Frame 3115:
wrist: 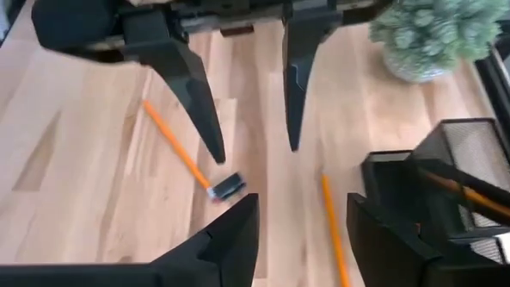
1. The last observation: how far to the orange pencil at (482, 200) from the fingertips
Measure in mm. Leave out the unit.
205
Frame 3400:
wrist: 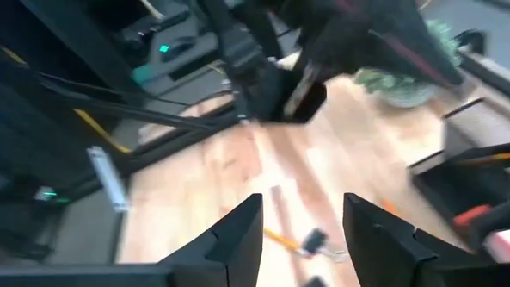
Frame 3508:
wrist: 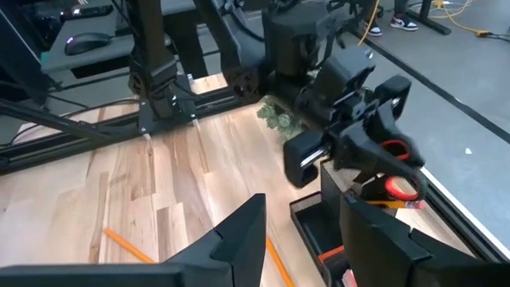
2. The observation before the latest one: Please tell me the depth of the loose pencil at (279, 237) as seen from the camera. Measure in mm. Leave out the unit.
419
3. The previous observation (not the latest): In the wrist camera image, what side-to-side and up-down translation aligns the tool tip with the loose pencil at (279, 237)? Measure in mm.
12 to the left, 206 down
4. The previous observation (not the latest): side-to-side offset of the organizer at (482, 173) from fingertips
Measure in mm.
220 to the right
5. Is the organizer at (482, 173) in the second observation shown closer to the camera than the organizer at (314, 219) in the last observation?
Yes.
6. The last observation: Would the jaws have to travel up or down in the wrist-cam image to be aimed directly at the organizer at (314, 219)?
down
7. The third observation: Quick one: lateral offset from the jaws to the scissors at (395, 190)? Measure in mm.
114 to the right
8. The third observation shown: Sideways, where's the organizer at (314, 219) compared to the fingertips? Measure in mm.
39 to the right
